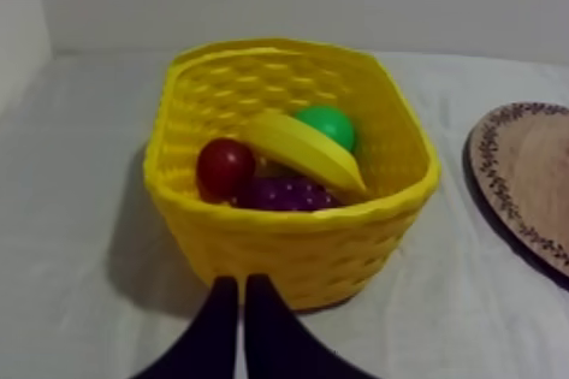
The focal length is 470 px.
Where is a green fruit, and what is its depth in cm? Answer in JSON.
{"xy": [325, 125], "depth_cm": 39.7}
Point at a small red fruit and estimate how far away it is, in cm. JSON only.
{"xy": [224, 165], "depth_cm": 40.2}
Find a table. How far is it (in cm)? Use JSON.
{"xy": [6, 259], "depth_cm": 38.0}
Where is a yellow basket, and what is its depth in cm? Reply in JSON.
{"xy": [289, 259], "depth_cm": 26.5}
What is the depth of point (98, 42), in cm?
71.1
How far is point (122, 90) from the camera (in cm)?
60.3
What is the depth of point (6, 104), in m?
0.585
